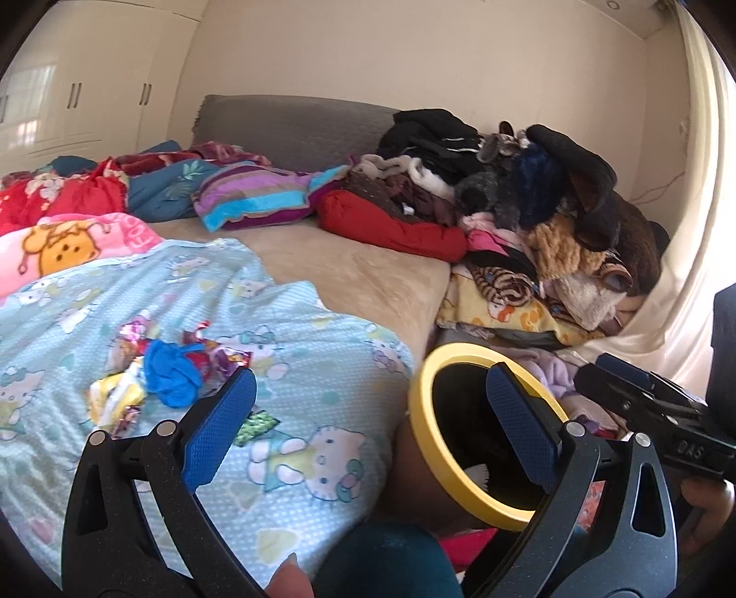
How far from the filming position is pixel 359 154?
145.4 cm

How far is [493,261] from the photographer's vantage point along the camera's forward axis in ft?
2.929

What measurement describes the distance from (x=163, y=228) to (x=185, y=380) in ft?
2.134

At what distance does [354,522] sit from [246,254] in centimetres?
57.2

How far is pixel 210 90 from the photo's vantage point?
1.778m

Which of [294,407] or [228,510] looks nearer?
[228,510]

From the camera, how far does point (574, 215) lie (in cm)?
71.6

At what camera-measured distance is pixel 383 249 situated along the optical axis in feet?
2.917

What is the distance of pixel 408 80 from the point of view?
1.412m

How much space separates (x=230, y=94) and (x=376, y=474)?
2663mm

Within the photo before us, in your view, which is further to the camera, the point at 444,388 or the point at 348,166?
the point at 348,166

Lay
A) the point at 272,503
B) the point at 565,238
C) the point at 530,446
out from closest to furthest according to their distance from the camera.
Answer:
the point at 530,446 → the point at 272,503 → the point at 565,238

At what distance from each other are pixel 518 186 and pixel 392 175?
1.503ft

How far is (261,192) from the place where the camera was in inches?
30.07

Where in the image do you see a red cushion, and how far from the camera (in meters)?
(391,226), 0.892 meters

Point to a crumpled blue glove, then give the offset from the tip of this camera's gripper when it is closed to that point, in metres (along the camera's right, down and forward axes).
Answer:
(171, 378), offset (-0.189, 0.048, 0.087)

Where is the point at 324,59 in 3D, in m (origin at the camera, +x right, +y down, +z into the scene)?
(-0.300, -1.645, 1.475)

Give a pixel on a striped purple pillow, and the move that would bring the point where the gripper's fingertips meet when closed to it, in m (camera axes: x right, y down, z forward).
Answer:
[258, 198], offset (-0.318, -0.310, 0.620)

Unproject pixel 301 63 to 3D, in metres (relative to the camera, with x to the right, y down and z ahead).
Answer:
(-0.479, -1.675, 1.523)

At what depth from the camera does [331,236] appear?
2.947 feet

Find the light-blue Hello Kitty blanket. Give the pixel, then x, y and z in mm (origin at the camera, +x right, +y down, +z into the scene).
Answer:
(295, 331), at (-102, 54, 387)
